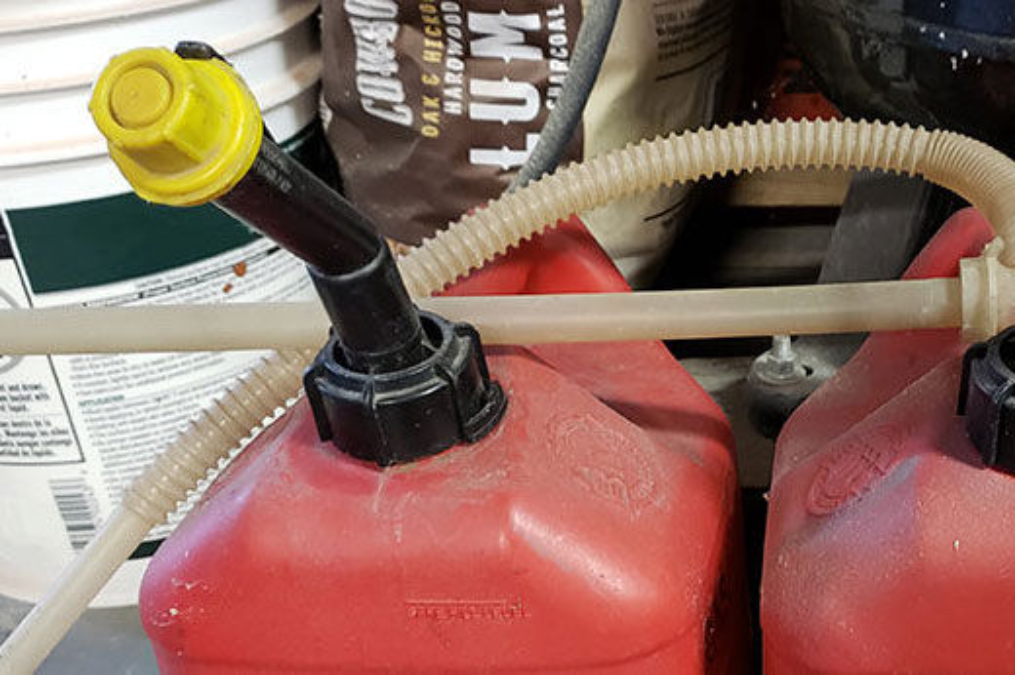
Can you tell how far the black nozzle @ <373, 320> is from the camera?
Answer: I'd say 57.4 centimetres.
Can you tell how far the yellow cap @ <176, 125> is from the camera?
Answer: I'd say 46.8 centimetres.
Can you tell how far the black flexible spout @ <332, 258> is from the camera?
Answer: I'd say 55.3 centimetres.
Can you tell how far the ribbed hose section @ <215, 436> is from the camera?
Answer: I'd say 66.2 centimetres.
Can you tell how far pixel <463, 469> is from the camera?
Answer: I'd say 59.9 centimetres.
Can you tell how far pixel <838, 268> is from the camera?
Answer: I'd say 83.4 centimetres.
